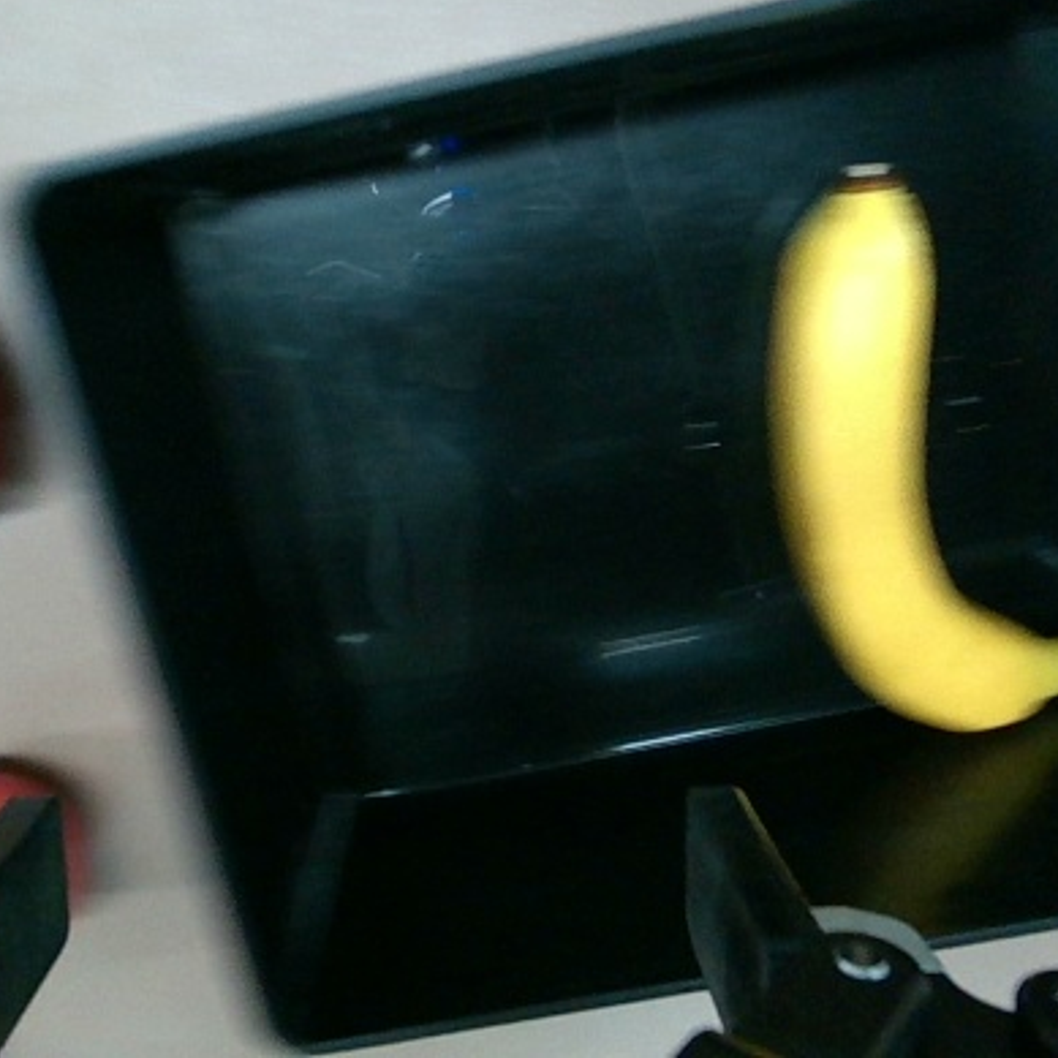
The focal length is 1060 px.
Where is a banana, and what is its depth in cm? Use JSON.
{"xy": [877, 461], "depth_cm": 30.4}
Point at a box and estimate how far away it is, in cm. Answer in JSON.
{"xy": [197, 569], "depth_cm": 29.9}
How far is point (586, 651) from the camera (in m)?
0.360
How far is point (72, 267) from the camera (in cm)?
25.5
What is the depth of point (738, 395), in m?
0.337
